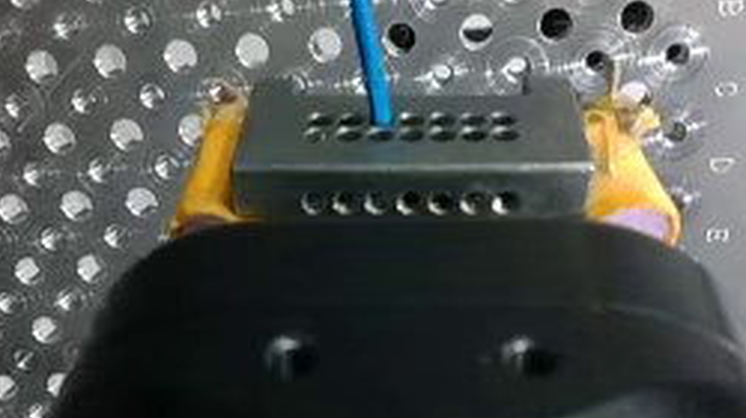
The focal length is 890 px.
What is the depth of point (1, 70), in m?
0.25
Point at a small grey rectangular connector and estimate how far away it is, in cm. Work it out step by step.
Pixel: (481, 156)
Opposite edges: (240, 147), (589, 147)
Size in pixels = 589 - 240 = 349 px
Real size ≈ 4.7 cm
Distance from the camera = focal length × real size / size in pixels = 890 × 4.7 / 349 = 12.0 cm
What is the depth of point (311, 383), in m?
0.07
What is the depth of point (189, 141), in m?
0.26
